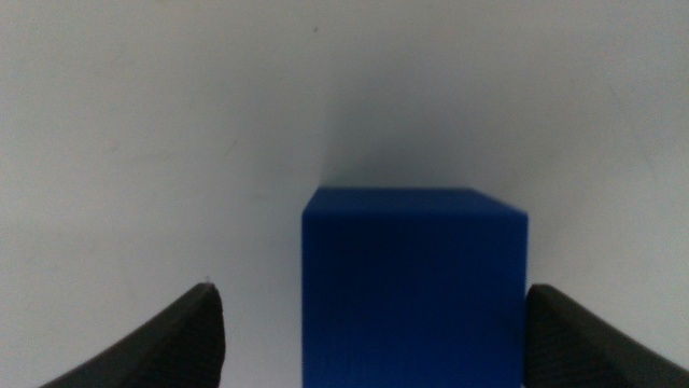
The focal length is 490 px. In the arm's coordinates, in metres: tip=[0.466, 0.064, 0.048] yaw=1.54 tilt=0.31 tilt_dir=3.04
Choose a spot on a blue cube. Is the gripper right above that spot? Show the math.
Blue cube: at (415, 251)
Going straight down, the gripper lands at: (367, 327)
Offset right in the picture: about 0.009 m
Offset up in the picture: about 0.020 m
Picture right, in the arm's axes = (cos(yaw), sin(yaw)) = (cos(1.54), sin(1.54)) = (0.031, 1.000)
Picture up, in the arm's axes = (-sin(yaw), cos(yaw)) = (-1.000, 0.031)
Move = offset right * picture right + offset up * picture up = 0.009 * (0.031, 1.000) + 0.020 * (-1.000, 0.031) = (-0.020, 0.010) m
Goal = tip + move = (0.466, 0.064) + (-0.020, 0.010) = (0.446, 0.074) m
Length of the move = sqrt((-0.020)^2 + 0.010^2) = 0.022 m
Lined up (within 0.02 m)? 0.022 >= 0.02, so no
